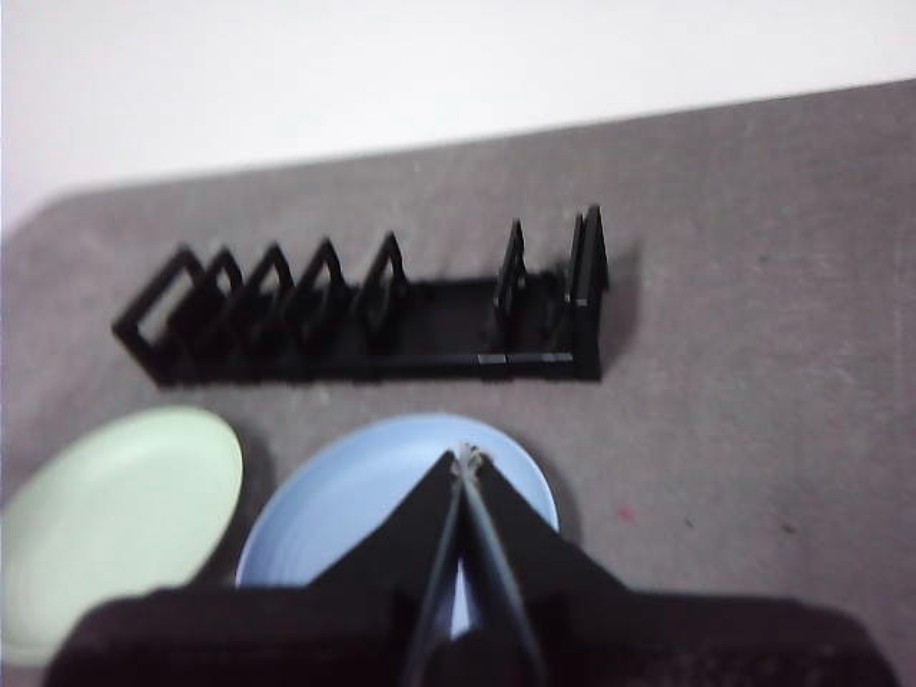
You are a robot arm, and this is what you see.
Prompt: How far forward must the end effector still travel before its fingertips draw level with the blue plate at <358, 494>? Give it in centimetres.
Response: Approximately 27.3 centimetres.

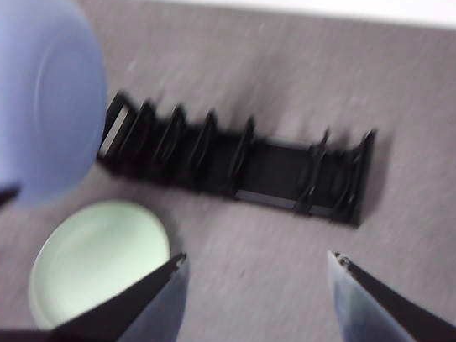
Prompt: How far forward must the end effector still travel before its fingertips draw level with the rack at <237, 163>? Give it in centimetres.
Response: Approximately 42.9 centimetres.

